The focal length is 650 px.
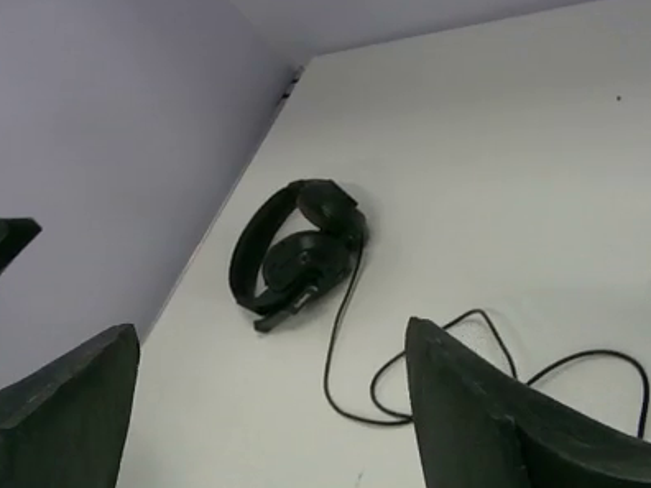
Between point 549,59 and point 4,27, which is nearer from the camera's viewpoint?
point 549,59

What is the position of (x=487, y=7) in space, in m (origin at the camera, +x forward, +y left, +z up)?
(0.741, -0.182, 0.267)

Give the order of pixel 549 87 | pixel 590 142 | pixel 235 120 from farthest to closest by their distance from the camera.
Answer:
pixel 235 120 > pixel 549 87 > pixel 590 142

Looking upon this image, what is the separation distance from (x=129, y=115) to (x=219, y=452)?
1.591ft

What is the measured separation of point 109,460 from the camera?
0.398 feet

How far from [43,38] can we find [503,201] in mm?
603

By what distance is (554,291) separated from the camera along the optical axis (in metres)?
0.50

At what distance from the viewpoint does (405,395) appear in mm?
534

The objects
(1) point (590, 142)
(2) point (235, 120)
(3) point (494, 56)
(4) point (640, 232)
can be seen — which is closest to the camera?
(4) point (640, 232)

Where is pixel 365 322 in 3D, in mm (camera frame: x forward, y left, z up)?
(606, -37, -73)

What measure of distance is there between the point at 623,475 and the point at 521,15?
73.8 centimetres

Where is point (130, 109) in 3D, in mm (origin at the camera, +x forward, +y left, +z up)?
(885, 269, 186)

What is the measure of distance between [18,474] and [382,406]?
0.48 m

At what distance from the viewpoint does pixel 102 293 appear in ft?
2.90

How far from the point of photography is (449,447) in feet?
0.36

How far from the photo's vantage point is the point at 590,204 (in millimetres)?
519

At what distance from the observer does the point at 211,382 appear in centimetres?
70.8

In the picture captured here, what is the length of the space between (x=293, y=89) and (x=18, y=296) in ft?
1.57

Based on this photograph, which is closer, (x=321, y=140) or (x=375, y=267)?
(x=375, y=267)

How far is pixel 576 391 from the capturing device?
0.45 metres

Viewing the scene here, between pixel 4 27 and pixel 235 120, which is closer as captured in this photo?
pixel 4 27

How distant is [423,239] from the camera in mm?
618

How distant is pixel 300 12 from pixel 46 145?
1.284 ft
